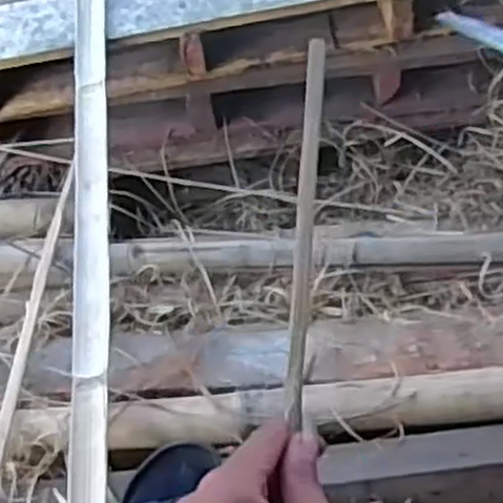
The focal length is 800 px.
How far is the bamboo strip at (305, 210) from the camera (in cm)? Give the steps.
Opposite edges: (318, 39), (290, 424)
Physical size: about 21.0 cm
Size in the image = sqrt((318 - 290)^2 + (424 - 39)^2) = 386 px
Distance = focal length * physical size / size in the image = 800 * 21.0 / 386 = 43.5 cm
